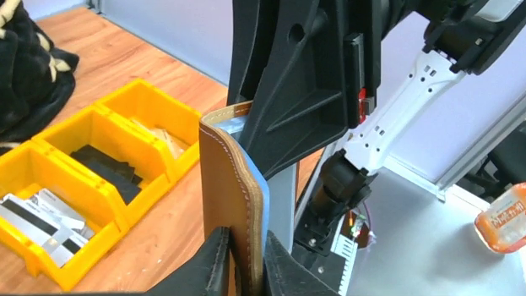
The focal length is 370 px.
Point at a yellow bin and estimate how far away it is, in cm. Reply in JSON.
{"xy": [118, 125], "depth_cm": 57.4}
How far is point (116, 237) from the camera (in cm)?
50.0
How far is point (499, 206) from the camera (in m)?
0.77
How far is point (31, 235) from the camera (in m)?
0.47
